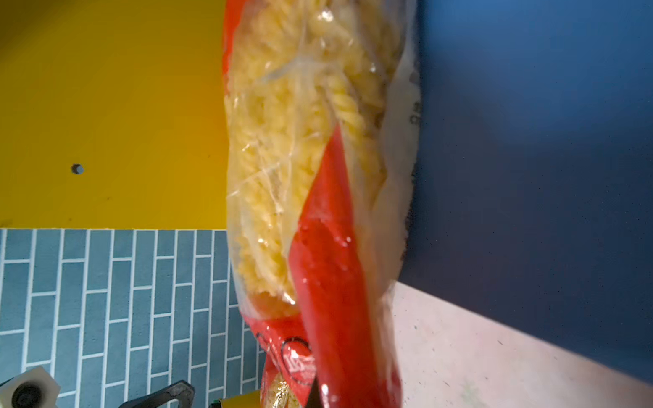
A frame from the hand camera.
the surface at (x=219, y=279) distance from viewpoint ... 749 millimeters
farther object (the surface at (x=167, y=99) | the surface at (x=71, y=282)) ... The surface at (x=71, y=282)
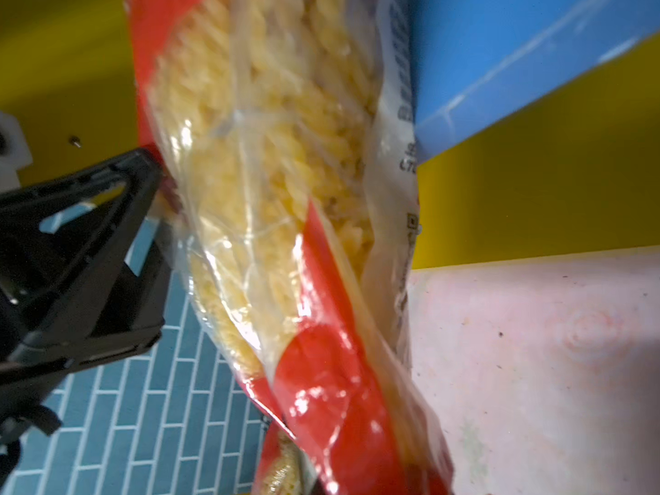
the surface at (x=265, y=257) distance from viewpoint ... 73 millimeters
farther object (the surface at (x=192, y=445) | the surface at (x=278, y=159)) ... The surface at (x=192, y=445)
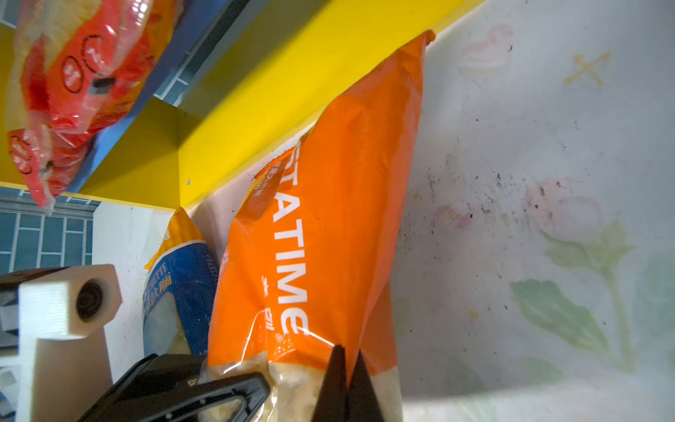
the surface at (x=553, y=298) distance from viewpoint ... 150 millimeters
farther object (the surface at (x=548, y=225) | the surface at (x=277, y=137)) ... The surface at (x=277, y=137)
